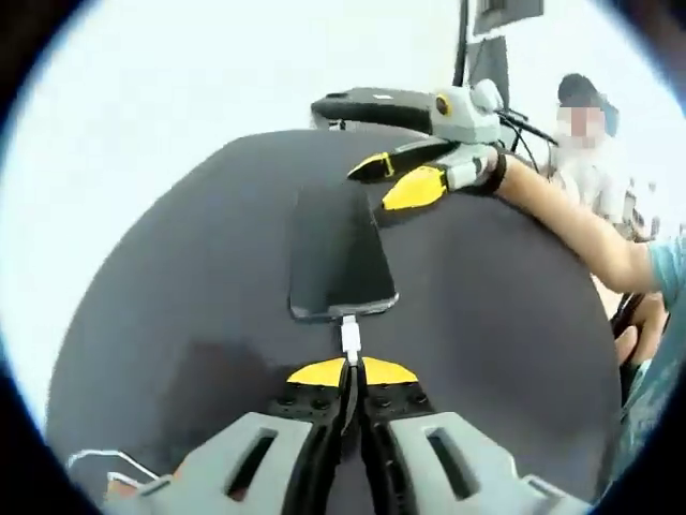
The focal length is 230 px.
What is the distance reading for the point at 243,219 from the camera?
23.6 centimetres

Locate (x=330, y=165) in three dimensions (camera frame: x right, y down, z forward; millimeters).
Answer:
(-26, -139, 321)

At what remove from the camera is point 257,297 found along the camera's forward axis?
16.7 centimetres

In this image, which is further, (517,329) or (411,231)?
(411,231)

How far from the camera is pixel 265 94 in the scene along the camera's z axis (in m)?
0.526

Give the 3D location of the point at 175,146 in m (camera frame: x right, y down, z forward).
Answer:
(-0.335, -0.218, 0.306)

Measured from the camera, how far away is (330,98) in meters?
0.924

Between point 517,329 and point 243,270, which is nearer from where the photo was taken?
point 517,329

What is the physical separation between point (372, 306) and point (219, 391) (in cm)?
12.2

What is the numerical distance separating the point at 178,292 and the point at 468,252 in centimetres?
27.8

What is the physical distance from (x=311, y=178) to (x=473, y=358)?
0.279m

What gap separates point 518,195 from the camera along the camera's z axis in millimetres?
238

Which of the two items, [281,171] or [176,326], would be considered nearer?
[176,326]

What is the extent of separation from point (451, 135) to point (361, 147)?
202mm

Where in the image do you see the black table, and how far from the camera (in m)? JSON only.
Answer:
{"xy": [193, 299], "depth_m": 0.163}

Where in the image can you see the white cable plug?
[352,338]

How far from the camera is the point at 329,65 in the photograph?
2.862 feet

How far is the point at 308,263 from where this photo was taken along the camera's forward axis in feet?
0.603

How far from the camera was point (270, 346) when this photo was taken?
14.0 cm
